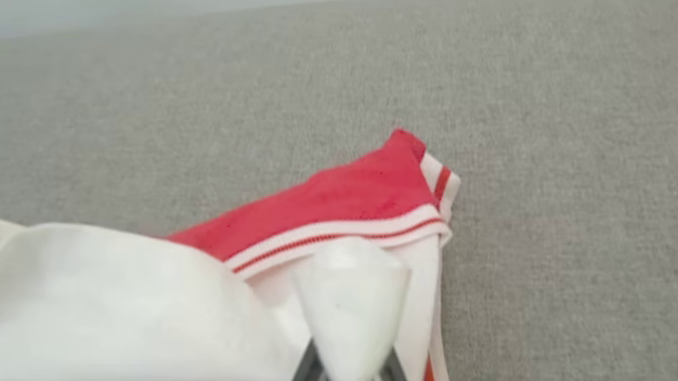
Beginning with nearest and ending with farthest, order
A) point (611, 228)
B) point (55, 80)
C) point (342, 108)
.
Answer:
point (611, 228), point (342, 108), point (55, 80)

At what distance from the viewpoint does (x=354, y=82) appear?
0.292m

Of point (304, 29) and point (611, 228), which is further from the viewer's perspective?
point (304, 29)

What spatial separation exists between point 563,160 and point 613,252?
5.1 cm

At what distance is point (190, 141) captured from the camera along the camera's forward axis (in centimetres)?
27.6

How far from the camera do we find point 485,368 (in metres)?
0.175

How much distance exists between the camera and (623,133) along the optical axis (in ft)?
0.801

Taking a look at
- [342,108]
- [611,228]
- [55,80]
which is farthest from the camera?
[55,80]

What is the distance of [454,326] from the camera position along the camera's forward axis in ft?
0.612

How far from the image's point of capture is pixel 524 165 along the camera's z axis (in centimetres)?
23.6

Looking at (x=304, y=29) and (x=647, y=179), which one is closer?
(x=647, y=179)

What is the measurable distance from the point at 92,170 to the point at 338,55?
14.6cm

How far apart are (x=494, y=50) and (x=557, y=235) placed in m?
0.129

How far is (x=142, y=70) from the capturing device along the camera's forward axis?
33.7 centimetres

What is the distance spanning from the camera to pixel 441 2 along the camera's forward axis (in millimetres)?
340

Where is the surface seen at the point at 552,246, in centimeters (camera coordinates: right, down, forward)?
(8.4, 2.2, 20.6)

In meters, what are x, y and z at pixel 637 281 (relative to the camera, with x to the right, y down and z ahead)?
(0.111, 0.034, 0.192)

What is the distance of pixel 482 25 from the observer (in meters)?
0.316

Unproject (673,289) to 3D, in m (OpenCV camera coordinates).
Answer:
(0.123, 0.036, 0.189)

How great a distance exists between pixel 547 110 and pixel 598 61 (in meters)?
0.052

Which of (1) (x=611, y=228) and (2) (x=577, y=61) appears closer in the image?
(1) (x=611, y=228)

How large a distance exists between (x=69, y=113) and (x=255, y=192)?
14.7cm

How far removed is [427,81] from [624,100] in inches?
3.79
